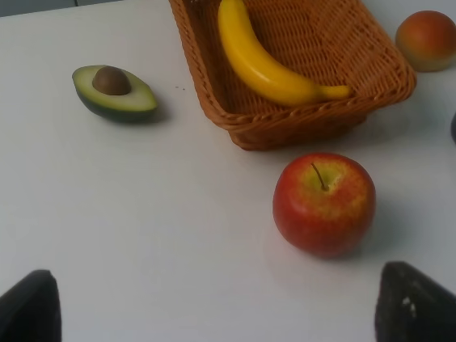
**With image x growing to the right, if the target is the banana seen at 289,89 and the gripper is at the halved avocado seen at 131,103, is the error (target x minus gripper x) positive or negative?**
Positive.

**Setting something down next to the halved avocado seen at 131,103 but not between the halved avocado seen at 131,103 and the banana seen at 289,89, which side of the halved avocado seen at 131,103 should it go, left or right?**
Left.

